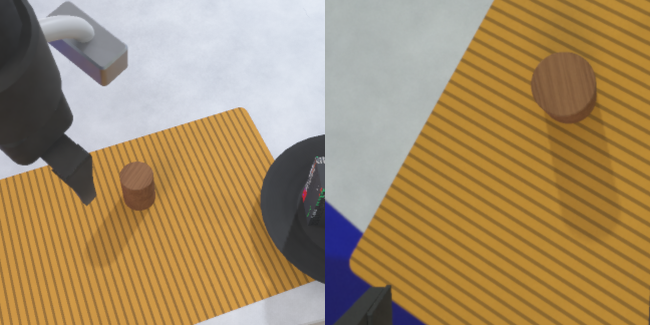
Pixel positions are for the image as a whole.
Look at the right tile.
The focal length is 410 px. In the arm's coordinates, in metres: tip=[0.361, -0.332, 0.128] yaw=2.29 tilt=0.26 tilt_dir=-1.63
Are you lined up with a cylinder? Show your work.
Cylinder: at (565, 87)
Where the gripper would land: (565, 223)
Offset right in the image ≈ 0.004 m
Offset up in the image ≈ 0.085 m
Image right, in the arm's axes = (cos(yaw), sin(yaw)) = (cos(2.29), sin(2.29)) = (-0.659, 0.752)
Image up, in the arm's axes = (-sin(yaw), cos(yaw)) = (-0.752, -0.659)
Move = offset right × image right + offset up × image up = 0.004 × (-0.659, 0.752) + 0.085 × (-0.752, -0.659) = (-0.067, -0.053) m
Target = tip + move = (0.361, -0.332) + (-0.067, -0.053) = (0.294, -0.385) m
Length of the move = √((-0.067)² + (-0.053)²) = 0.085 m
Lined up (within 0.02 m)? 0.085 ≥ 0.02, so no
